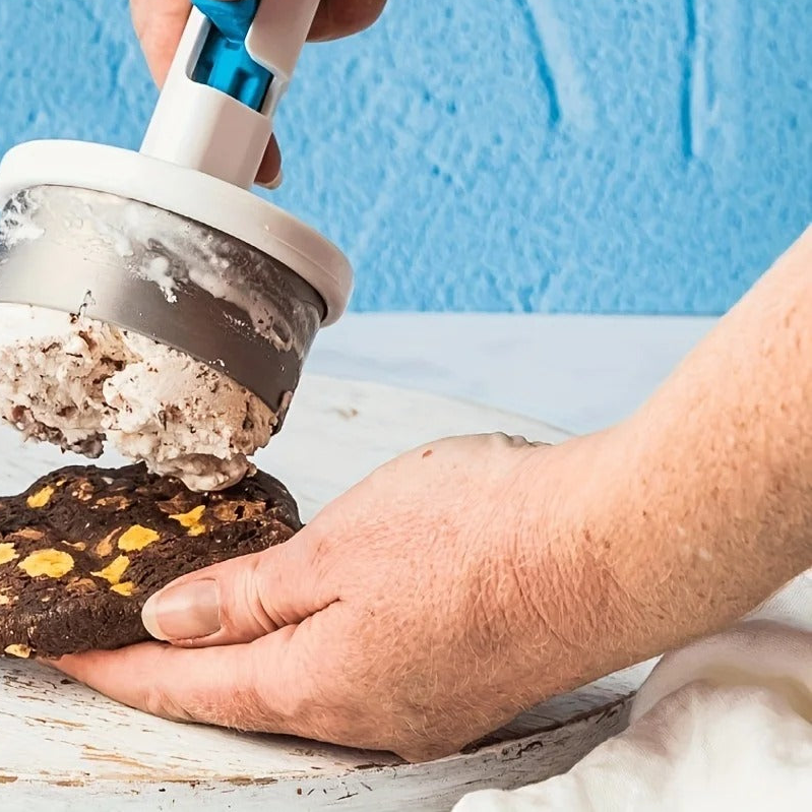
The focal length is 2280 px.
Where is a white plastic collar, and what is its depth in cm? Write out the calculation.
Location: (182, 202)
Edges: (15, 147), (349, 264)
Span in the image = sqrt((349 - 15)^2 + (264 - 147)^2) = 354 px
Physical span ≈ 7.9 cm
Depth = focal length * physical span / span in the image = 2280 * 7.9 / 354 = 50.9 cm
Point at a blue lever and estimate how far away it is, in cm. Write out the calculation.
Location: (231, 51)
Edges: (217, 0), (250, 108)
Span in the image = sqrt((250 - 217)^2 + (108 - 0)^2) = 113 px
Physical span ≈ 2.7 cm
Depth = focal length * physical span / span in the image = 2280 * 2.7 / 113 = 54.5 cm
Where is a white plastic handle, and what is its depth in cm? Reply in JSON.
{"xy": [280, 5], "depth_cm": 55.0}
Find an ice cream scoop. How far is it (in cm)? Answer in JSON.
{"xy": [175, 230], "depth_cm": 50.5}
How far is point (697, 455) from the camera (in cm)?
44.1
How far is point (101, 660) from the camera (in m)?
0.535
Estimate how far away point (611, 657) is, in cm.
46.9
